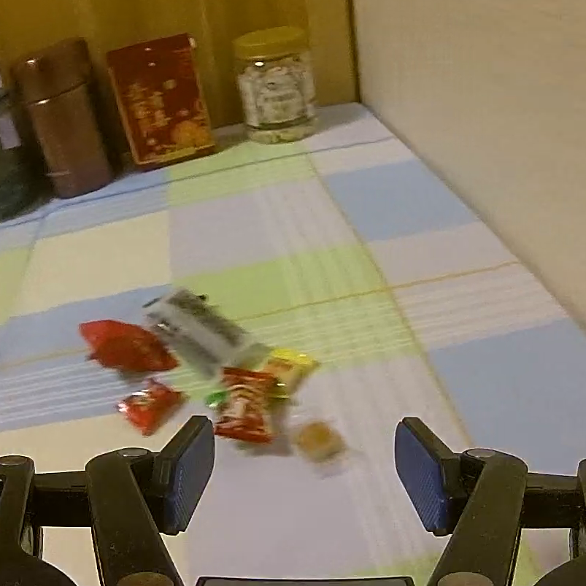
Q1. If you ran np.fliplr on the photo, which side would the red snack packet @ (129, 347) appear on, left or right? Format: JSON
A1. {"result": "right"}

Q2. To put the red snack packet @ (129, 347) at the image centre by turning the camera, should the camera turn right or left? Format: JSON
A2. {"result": "left"}

